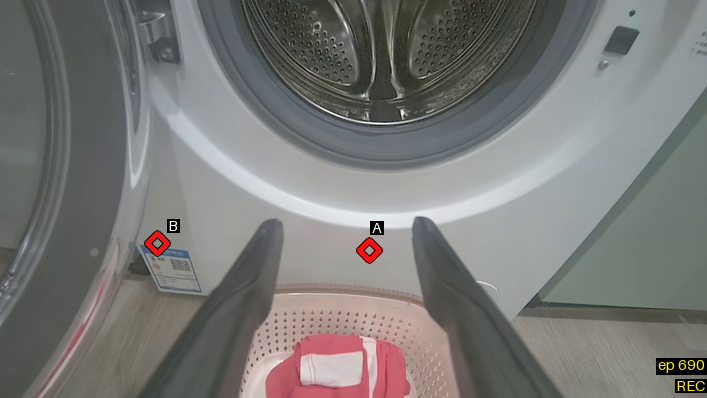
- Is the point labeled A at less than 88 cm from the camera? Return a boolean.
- True
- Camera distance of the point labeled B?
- 47.1 cm.
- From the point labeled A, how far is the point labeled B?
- 30.7 cm.
